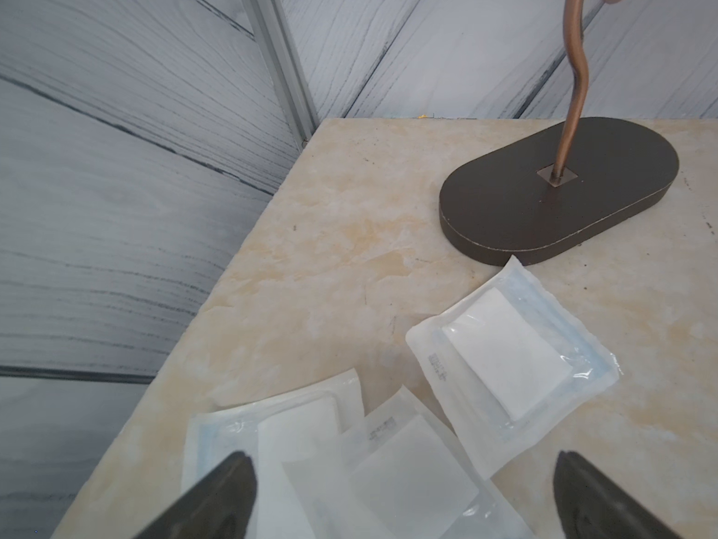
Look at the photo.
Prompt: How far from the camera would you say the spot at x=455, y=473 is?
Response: Maybe 6.2 in.

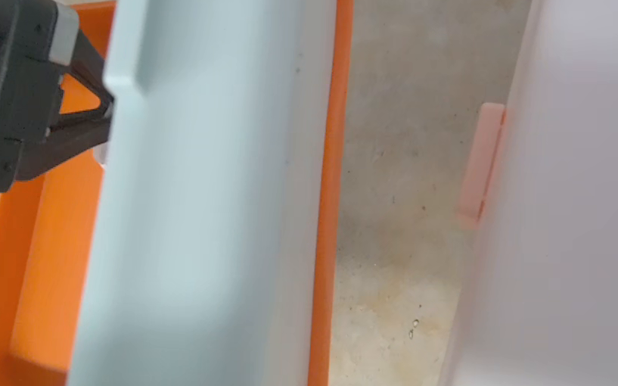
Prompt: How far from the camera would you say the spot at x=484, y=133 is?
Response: Maybe 8.2 in.

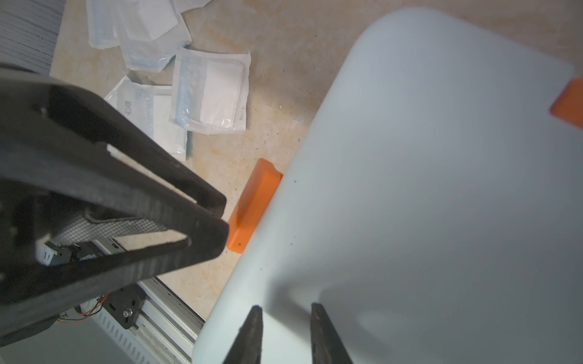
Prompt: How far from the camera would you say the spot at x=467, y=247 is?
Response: Maybe 3.0 in.

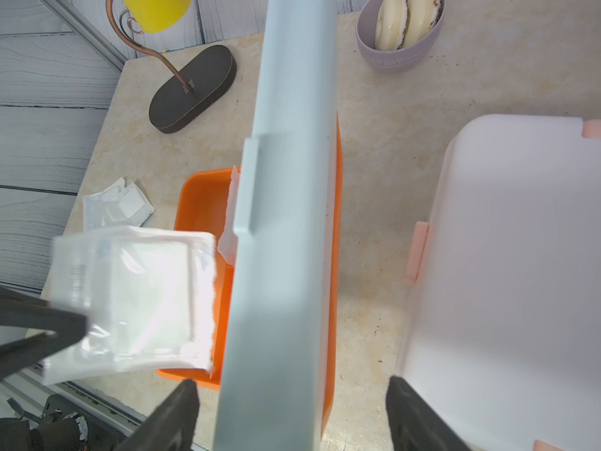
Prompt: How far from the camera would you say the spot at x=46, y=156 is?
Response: Maybe 23.1 in.

